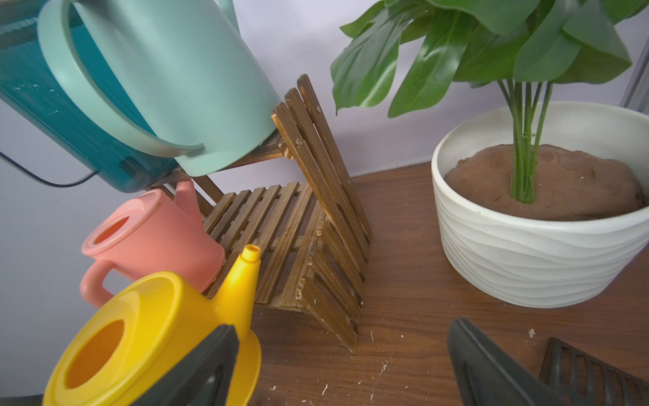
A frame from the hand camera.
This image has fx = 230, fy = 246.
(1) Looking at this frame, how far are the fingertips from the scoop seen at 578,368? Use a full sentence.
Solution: The Euclidean distance from the gripper fingertips to the scoop seen at 578,368 is 0.304 metres.
